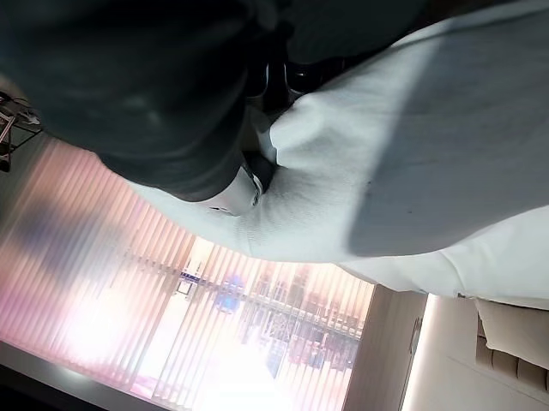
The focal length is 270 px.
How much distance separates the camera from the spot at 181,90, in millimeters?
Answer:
Looks like 69 millimeters.
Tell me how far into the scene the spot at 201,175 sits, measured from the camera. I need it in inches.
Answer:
Maybe 3.6 inches.
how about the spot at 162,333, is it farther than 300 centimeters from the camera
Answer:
No
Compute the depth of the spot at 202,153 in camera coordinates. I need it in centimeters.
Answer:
I'd say 8.7 centimeters.
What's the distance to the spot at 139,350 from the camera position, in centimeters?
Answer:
Around 161.2 centimeters.
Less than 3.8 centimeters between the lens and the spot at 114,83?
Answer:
No
